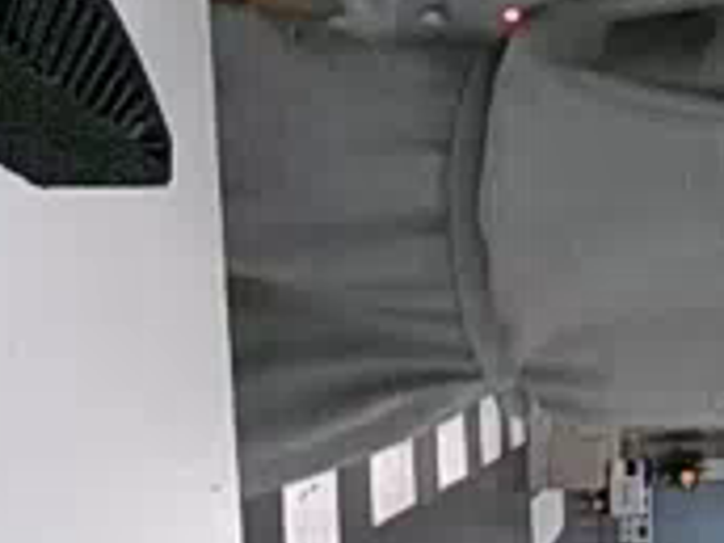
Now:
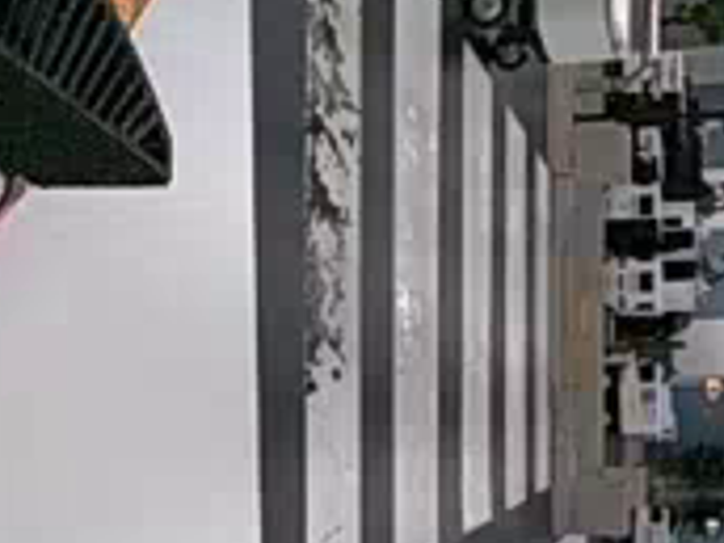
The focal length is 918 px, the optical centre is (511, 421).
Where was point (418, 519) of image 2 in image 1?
[394, 477]
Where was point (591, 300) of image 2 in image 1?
hidden
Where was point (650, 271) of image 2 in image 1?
hidden
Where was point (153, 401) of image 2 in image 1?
[128, 334]
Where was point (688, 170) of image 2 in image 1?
hidden
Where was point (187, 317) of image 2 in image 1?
[158, 252]
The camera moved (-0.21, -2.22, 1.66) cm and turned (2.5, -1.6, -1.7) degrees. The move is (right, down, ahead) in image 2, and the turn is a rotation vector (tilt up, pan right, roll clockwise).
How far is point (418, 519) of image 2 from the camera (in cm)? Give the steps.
In image 1: (394, 477)
Lens distortion: small
With the camera's turn undone = (394, 477) rotated by (-2.5, 1.6, 1.7) degrees = (417, 514)
Shift in y = 514 - 519 = -5 px, too small to triangulate
Estimated depth: about 349.1 cm
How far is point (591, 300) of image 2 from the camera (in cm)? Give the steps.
In image 1: hidden, so can't triangulate
Estimated depth: about 755.8 cm
